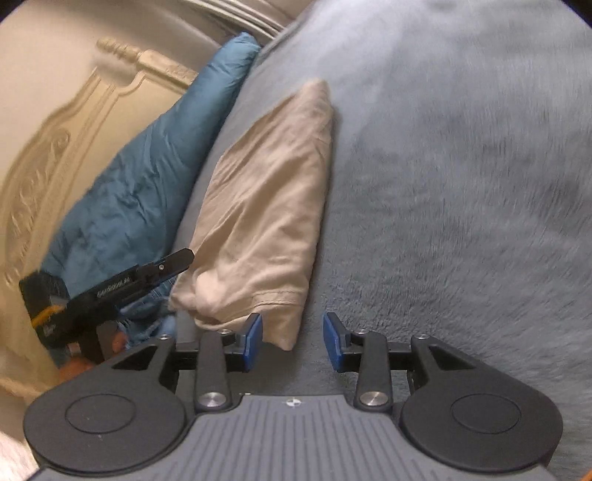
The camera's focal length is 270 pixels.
The range from the camera to the cream carved headboard at (74, 118) is 85.1 cm.
The range from the camera to the surface at (117, 395) is 5.0 cm.
The range from the camera to the surface at (363, 35) is 27.8 cm.
The range from the camera to the surface at (403, 231) is 16.0 cm.
The range from the camera to the surface at (438, 252) is 13.6 cm.
The range from the camera to the surface at (248, 26) is 101.3 cm.
